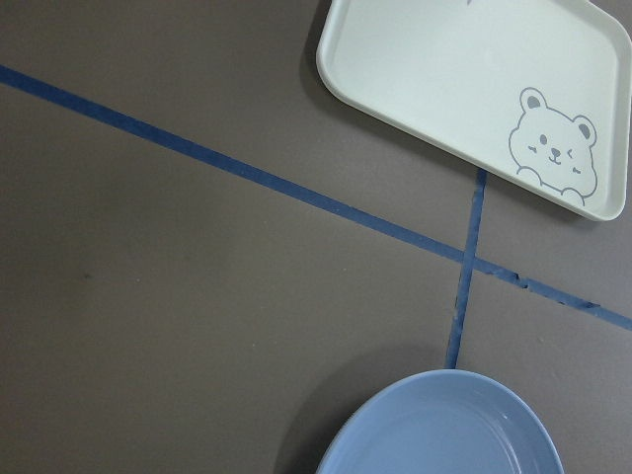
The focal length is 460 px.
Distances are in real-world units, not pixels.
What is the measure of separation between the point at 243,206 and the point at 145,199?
60mm

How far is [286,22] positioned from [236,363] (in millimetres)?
242

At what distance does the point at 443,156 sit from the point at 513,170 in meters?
0.07

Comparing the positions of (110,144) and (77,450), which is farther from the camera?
(110,144)

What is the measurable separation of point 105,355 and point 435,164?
267mm

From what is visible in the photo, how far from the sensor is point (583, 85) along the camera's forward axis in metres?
0.44

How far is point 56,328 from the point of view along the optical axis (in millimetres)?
250

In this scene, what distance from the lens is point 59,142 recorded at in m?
0.27

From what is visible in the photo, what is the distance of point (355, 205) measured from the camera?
0.33 meters

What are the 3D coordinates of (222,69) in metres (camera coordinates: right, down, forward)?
(-0.063, -0.115, 0.311)

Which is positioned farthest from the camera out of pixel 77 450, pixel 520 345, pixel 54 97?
pixel 520 345

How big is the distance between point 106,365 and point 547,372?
1.060 feet

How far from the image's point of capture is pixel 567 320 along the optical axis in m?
0.38

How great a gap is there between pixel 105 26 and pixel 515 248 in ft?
1.11

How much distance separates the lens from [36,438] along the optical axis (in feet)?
0.78

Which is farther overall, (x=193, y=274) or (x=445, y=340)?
(x=445, y=340)

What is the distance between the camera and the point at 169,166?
0.29 metres

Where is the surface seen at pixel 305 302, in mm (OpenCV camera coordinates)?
(-7, 42, 303)

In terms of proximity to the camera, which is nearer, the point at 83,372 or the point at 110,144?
the point at 83,372

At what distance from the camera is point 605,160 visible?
434 mm

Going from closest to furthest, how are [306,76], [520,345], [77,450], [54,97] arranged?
[77,450] < [54,97] < [306,76] < [520,345]

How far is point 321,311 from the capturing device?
30.6 cm

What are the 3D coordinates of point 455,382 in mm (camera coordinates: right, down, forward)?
(94, 97, 312)
